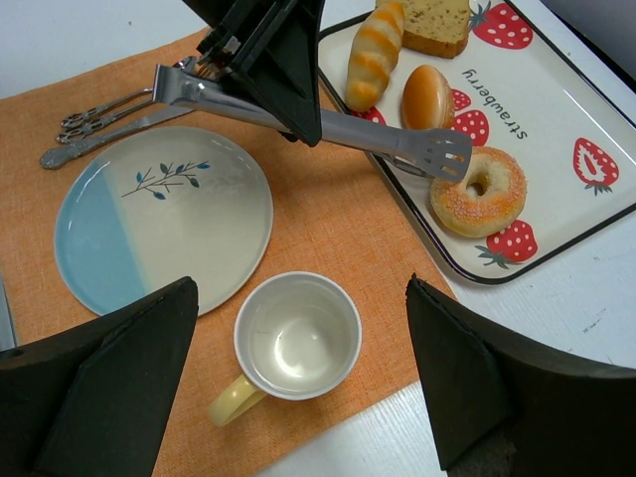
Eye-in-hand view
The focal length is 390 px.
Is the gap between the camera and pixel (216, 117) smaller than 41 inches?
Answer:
Yes.
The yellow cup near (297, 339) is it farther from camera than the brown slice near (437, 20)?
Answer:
No.
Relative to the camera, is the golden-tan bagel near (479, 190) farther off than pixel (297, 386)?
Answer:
Yes.
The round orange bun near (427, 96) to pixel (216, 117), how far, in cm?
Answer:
22.6
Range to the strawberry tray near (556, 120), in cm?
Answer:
42.9
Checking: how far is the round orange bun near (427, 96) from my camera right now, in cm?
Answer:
38.9
